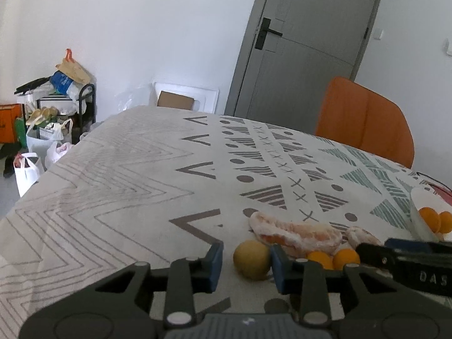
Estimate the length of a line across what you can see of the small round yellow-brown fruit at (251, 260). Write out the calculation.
Actual span ~ 2.6 cm
Edge pixels: (244, 277), (260, 242)
Span in pixels = sqrt((260 - 244)**2 + (277 - 242)**2) = 38 px
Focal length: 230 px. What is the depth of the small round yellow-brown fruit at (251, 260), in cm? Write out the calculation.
Distance from the camera = focal length * actual span / span in pixels = 230 * 2.6 / 38 = 15.7 cm
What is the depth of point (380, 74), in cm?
123.3
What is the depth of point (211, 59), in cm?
135.6
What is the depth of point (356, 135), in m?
0.744
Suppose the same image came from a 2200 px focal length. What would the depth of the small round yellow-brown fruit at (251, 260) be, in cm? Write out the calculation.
Distance from the camera = focal length * actual span / span in pixels = 2200 * 2.6 / 38 = 150.5 cm
